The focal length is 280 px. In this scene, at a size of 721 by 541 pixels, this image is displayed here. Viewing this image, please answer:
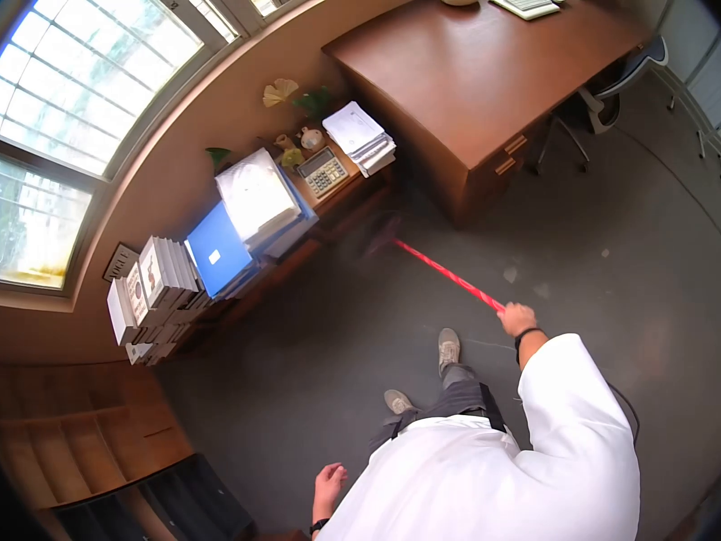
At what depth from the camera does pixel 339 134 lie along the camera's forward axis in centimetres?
94.8

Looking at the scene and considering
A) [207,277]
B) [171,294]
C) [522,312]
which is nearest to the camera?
[522,312]

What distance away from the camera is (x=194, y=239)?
3.246 feet

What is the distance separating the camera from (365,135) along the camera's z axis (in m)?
0.921

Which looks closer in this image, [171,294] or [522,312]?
[522,312]

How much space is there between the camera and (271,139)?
105.6 cm

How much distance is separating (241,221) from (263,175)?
18.9 centimetres

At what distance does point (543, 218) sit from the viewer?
124.0 cm

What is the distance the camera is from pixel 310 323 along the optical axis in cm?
211.5

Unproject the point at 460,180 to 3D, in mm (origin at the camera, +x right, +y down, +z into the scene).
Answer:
(327, -294, 828)

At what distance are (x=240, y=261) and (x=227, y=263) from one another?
66 mm

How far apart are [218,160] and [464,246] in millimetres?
1264

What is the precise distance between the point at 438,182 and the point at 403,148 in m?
0.192

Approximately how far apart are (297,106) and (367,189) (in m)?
0.541

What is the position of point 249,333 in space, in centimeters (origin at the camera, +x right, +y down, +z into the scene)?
(-89.4, 50.5, 205.2)

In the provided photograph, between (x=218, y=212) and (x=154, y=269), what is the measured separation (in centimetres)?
34.8

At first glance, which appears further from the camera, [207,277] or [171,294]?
[207,277]

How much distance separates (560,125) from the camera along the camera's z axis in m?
1.107

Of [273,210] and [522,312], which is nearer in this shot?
[522,312]

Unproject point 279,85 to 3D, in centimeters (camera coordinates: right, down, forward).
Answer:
(-30.9, -68.4, 82.9)

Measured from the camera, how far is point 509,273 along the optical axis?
1328mm

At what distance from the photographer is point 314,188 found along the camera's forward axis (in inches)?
41.88

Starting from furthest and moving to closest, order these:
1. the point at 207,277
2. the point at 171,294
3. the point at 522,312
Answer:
the point at 207,277 → the point at 171,294 → the point at 522,312
